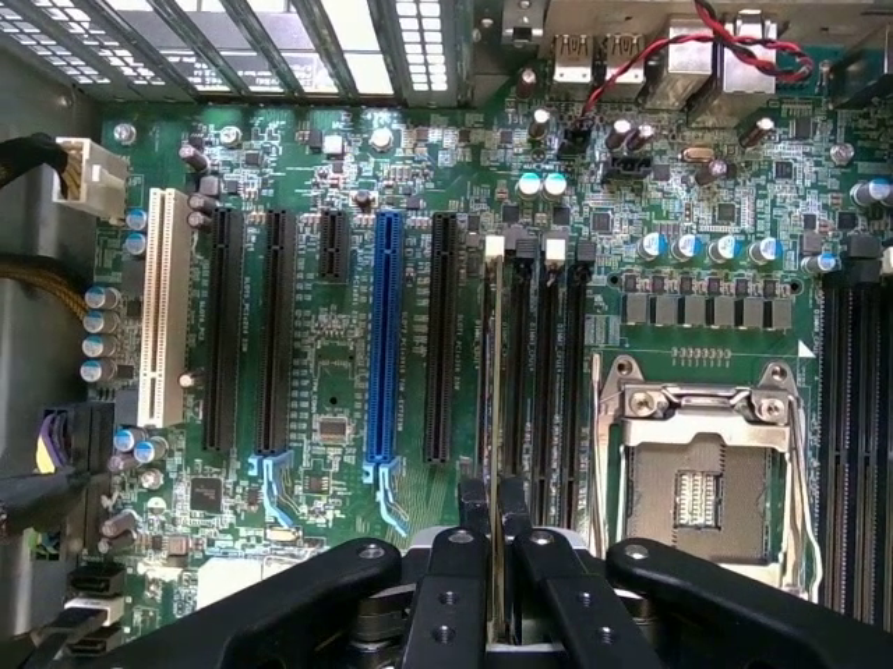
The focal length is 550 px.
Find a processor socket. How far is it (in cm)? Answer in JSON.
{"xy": [698, 475], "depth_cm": 19.7}
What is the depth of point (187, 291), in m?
0.205
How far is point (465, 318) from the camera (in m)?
0.204
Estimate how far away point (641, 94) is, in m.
0.199
